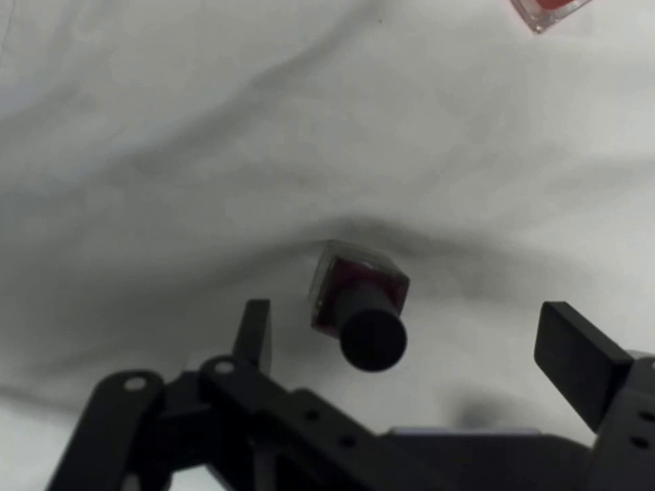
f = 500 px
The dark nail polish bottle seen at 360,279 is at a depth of 16 cm.
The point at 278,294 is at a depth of 20 cm.
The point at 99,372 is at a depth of 21 cm.
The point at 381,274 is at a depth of 16 cm.
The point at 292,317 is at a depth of 21 cm.
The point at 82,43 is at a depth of 19 cm.
